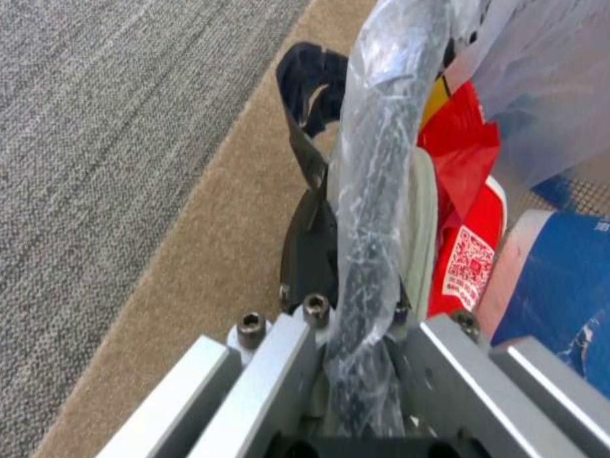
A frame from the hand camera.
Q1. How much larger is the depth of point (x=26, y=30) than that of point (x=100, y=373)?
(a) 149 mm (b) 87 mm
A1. b

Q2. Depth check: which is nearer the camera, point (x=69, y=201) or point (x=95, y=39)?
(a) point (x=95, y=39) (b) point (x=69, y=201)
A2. b

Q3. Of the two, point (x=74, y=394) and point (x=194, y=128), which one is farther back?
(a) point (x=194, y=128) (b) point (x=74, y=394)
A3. a

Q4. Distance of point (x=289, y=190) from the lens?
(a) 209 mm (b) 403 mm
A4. b

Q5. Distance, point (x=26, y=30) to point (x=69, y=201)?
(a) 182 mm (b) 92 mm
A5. a

